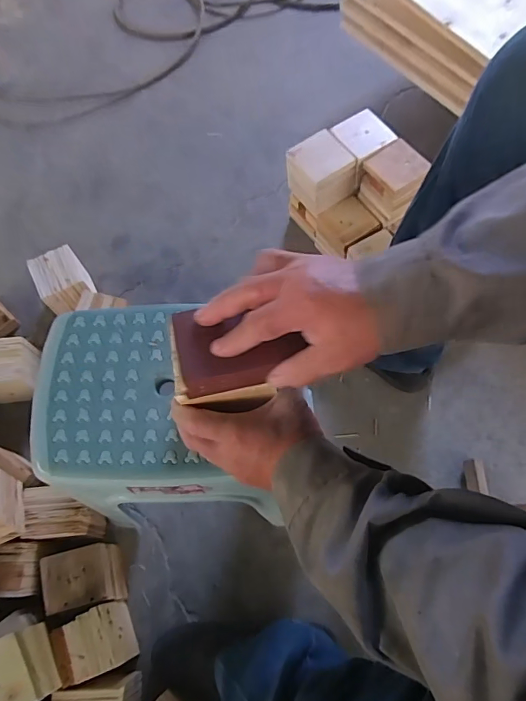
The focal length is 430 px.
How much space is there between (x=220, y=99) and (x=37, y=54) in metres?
0.513

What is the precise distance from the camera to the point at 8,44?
132.2 cm

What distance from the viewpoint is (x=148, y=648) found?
0.621 metres

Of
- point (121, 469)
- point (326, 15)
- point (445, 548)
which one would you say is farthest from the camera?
point (326, 15)

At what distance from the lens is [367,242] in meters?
0.858

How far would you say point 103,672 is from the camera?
0.546 metres

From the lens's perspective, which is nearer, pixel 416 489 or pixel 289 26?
pixel 416 489

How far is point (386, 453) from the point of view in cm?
72.9

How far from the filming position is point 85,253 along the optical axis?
0.980 metres

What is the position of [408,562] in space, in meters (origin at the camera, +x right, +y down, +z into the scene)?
(0.094, 0.137, 0.250)

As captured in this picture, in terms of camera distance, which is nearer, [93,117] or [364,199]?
[364,199]

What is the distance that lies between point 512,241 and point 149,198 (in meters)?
0.877

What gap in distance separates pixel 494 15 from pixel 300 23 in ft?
1.803

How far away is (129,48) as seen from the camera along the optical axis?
1291 mm

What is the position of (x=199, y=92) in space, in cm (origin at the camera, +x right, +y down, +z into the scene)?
(-14.3, -58.6, 118.3)

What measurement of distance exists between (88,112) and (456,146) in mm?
985

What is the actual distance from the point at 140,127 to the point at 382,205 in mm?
621

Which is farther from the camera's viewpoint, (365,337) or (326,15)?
(326,15)

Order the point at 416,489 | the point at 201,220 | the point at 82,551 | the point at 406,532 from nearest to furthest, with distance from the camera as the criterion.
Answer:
1. the point at 406,532
2. the point at 416,489
3. the point at 82,551
4. the point at 201,220

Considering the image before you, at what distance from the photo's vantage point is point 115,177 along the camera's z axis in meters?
1.075

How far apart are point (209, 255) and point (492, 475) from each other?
701mm

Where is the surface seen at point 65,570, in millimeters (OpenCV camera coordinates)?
(-301, 342, 627)

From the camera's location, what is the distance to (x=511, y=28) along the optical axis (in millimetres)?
883
